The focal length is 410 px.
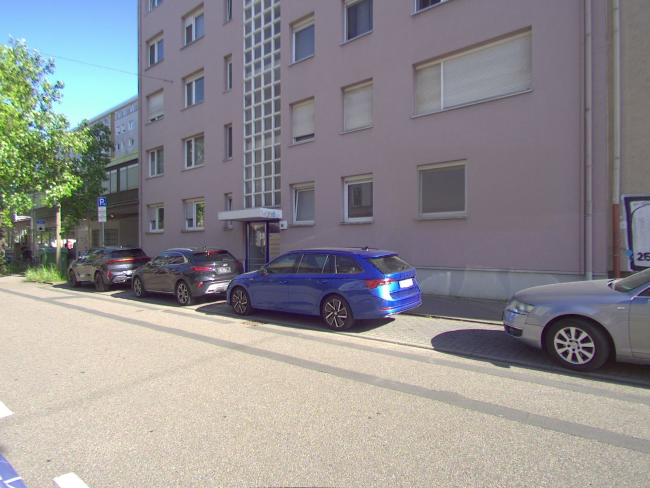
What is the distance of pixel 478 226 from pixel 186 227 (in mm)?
13200

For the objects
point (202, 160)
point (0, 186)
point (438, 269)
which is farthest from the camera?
point (0, 186)

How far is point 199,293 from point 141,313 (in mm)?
1419

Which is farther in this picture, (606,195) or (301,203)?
(301,203)

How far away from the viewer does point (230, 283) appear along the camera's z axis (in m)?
9.24

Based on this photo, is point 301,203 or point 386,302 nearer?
point 386,302

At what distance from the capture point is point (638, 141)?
329 inches

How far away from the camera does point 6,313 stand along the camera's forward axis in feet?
30.3

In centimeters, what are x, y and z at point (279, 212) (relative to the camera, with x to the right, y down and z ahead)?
(-160, -106, 1419)

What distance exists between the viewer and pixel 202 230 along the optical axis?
1761 cm

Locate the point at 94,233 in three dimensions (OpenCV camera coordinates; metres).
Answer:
(-17.31, -0.75, 29.43)

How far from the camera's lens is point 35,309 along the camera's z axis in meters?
9.94

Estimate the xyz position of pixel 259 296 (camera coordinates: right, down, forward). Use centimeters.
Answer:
(-141, 109, 861)

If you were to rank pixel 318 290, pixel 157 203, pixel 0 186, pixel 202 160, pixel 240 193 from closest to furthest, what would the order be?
pixel 318 290, pixel 240 193, pixel 202 160, pixel 157 203, pixel 0 186

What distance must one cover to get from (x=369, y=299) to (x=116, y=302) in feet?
26.7

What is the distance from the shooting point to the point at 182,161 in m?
18.5

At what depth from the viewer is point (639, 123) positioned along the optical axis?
8374 mm

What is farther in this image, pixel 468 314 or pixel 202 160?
pixel 202 160

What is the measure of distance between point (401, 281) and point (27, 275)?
2358cm

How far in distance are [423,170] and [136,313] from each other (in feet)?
27.0

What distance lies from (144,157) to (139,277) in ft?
34.6

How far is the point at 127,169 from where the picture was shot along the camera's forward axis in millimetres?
26116

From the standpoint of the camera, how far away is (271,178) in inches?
585
